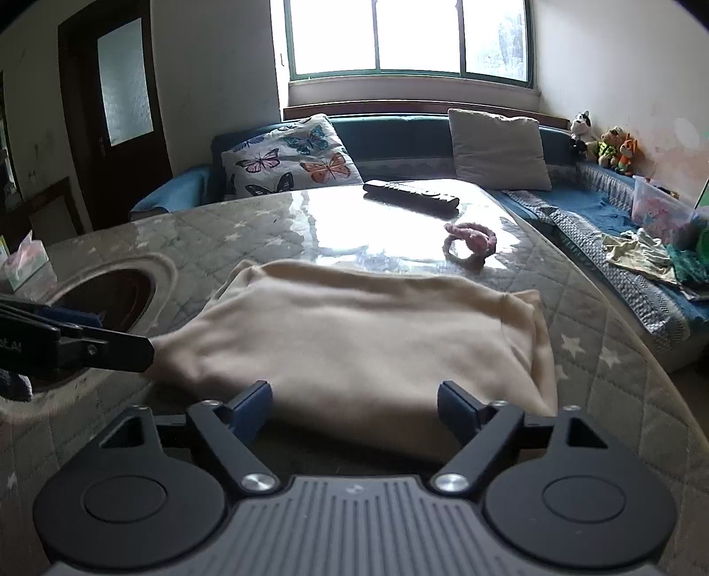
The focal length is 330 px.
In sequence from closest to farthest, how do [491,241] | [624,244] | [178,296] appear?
[178,296]
[491,241]
[624,244]

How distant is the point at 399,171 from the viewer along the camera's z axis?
175.7cm

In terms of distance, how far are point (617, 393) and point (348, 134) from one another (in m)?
1.803

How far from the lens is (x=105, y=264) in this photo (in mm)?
409

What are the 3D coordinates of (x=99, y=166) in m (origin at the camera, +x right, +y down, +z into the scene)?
(-2.035, -1.137, 1.837)

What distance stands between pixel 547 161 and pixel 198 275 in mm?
2102

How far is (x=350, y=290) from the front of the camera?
10.23 inches

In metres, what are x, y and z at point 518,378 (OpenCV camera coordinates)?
(0.089, 0.038, 0.162)

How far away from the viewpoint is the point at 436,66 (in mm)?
2077

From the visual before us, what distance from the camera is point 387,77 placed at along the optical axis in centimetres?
203.8

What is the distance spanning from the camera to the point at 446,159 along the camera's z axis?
1.730 metres

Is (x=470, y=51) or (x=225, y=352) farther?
(x=470, y=51)

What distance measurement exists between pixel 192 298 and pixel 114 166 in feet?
8.373

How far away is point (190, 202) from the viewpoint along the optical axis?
4.535ft

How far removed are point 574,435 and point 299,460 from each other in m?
0.143

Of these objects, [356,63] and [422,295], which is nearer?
[422,295]

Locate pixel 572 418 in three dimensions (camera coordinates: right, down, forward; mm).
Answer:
(60, 30, 72)

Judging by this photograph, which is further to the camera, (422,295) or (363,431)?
(422,295)

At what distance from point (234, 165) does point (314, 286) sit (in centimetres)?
150.1

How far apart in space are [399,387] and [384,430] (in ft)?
0.084

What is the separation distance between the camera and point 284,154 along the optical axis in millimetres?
1463

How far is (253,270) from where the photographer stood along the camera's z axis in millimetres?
288

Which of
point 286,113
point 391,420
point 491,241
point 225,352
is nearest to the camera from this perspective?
point 391,420
